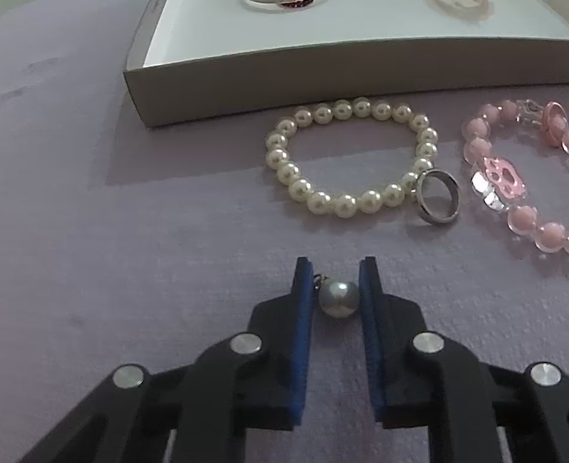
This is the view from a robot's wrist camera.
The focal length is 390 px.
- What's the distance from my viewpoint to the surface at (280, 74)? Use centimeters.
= 15.9
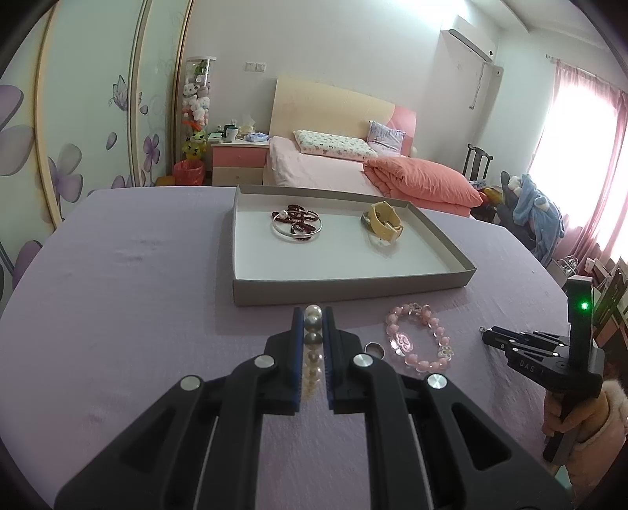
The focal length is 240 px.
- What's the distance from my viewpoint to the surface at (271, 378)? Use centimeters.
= 6.9
